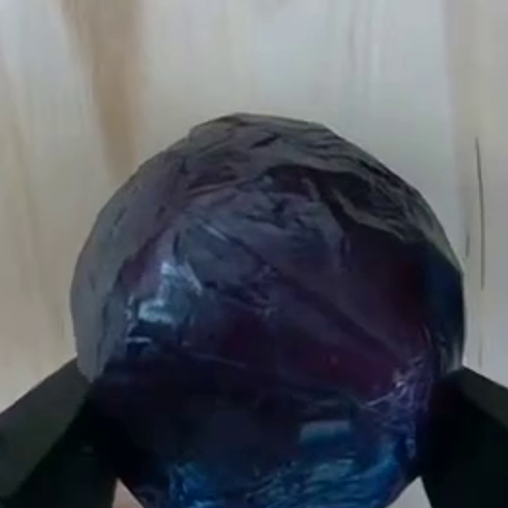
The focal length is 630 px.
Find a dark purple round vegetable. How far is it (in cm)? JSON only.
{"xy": [268, 285], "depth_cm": 7.5}
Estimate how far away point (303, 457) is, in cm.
7.8
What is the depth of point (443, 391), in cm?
8.4
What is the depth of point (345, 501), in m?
0.081
